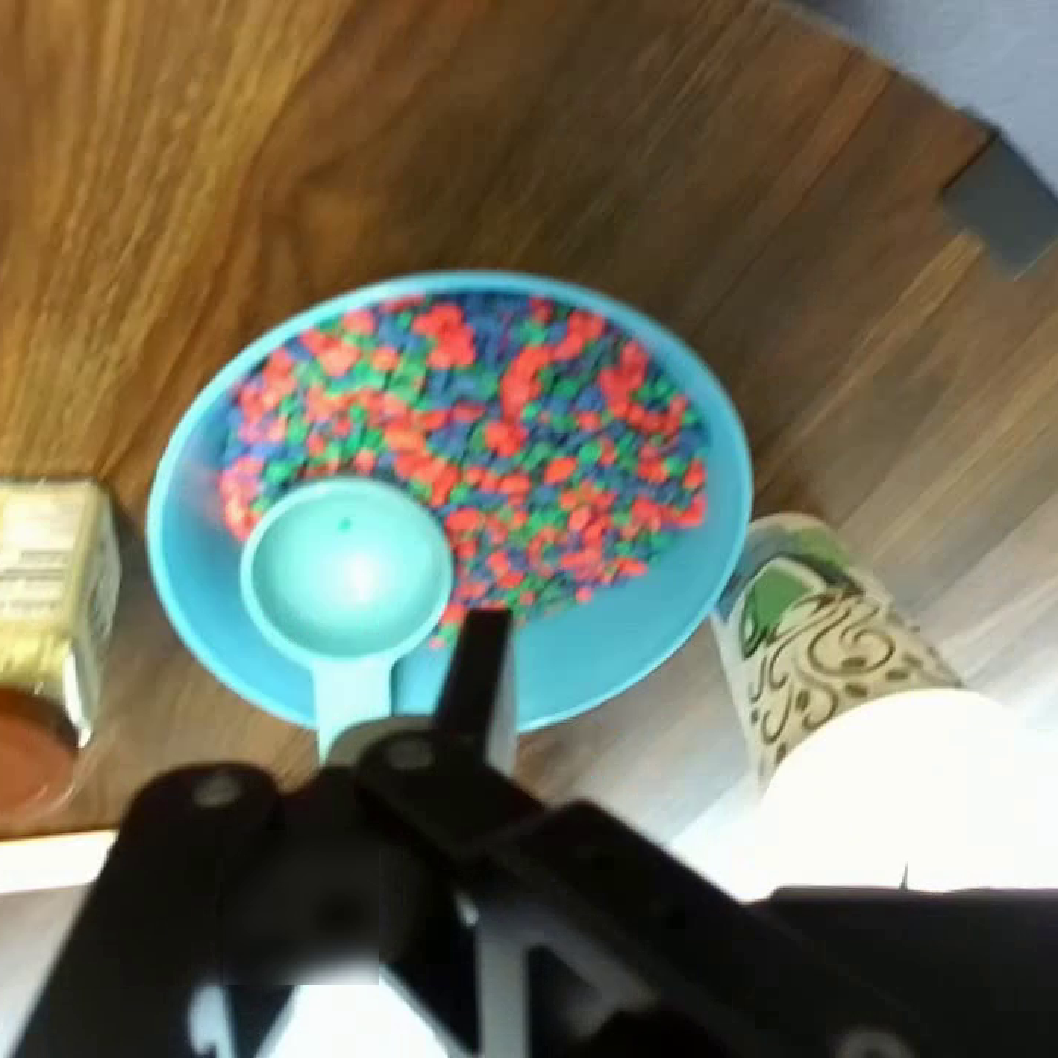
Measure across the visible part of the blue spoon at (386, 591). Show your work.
Physical size ≈ 6.1 cm
Edges: (275, 648), (453, 558)
Size in pixels = √((453 − 275)² + (648 − 558)²) = 199 px
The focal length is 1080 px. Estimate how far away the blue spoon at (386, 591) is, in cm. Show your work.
Distance from the camera = focal length × physical size ÷ size in pixels = 1080 × 6.1 ÷ 199 = 33.1 cm
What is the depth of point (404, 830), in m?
0.105
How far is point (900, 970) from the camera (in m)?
0.087
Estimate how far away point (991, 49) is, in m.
1.011
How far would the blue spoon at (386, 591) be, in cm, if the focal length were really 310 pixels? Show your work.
Distance from the camera = focal length × physical size ÷ size in pixels = 310 × 6.1 ÷ 199 = 9.5 cm
